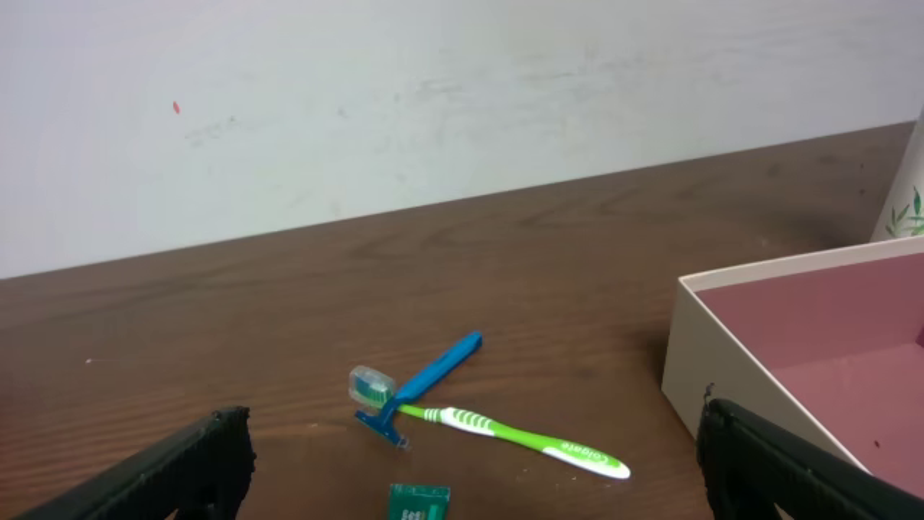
Query: Quick sanity check: is the green toothbrush closer than 47cm to the end effector tips?
1: Yes
2: No
Result: 1
Query: how far ahead along the gripper direction is the blue plastic razor
1: 47.0cm
2: 22.3cm
Result: 2
